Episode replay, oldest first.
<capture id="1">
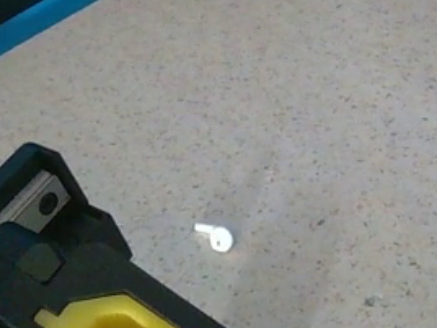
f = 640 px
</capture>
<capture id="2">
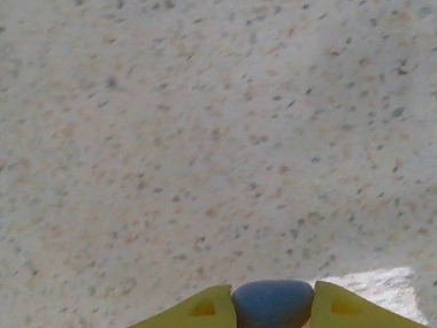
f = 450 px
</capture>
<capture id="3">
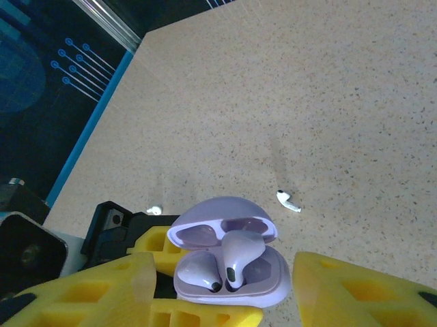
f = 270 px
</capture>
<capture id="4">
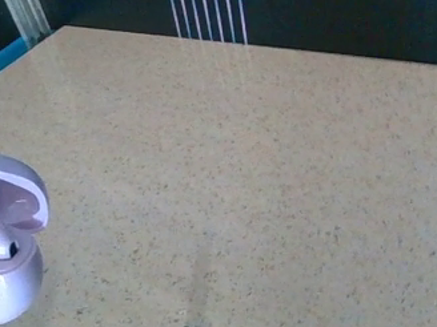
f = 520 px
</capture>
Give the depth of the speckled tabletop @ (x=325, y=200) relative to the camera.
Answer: Roughly 46.4cm.
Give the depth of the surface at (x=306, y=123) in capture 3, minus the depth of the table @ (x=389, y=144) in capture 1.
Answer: -9.1cm.
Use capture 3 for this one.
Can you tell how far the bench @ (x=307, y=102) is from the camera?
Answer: Roughly 34.0cm.
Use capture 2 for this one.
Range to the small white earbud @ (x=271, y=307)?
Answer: Roughly 8.6cm.
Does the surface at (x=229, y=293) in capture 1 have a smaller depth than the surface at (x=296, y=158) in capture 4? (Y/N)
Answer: Y.
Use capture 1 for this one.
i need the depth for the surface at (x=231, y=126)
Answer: Roughly 47.4cm.
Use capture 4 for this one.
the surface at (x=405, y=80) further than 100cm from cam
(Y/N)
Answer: N.
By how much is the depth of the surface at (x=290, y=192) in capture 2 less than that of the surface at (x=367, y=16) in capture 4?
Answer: 44.7cm.
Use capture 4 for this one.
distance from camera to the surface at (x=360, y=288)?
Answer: Roughly 38.9cm.
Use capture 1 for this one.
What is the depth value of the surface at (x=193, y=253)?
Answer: Roughly 39.7cm.
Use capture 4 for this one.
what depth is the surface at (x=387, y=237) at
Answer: Roughly 42.2cm.
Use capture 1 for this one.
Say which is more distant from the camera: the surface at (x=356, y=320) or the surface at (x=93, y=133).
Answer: The surface at (x=93, y=133).
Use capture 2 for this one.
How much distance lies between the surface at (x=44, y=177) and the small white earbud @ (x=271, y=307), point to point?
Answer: Roughly 12.5cm.
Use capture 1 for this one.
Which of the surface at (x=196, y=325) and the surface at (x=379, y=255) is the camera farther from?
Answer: The surface at (x=379, y=255).
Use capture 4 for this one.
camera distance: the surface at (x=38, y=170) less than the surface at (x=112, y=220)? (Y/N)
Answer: N.
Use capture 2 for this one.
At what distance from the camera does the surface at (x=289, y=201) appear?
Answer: Roughly 15.4cm.
